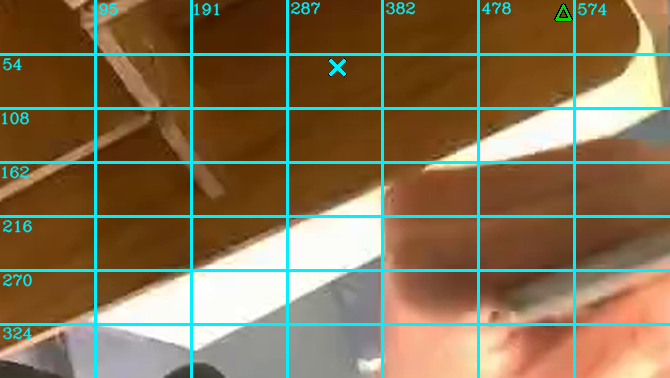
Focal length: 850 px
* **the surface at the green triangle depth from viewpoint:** 18.2 cm.
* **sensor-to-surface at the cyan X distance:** 19.4 cm.
